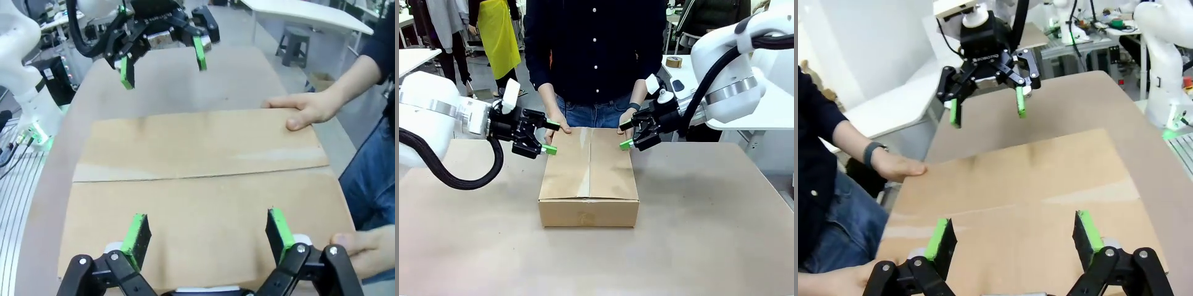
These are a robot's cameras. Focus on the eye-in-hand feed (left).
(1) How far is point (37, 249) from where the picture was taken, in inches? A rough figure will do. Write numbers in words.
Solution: twelve inches
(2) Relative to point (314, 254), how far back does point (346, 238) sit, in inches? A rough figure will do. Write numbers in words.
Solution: three inches
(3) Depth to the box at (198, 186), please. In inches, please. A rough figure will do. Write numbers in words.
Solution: ten inches
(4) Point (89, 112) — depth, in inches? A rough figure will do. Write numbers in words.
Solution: twenty inches
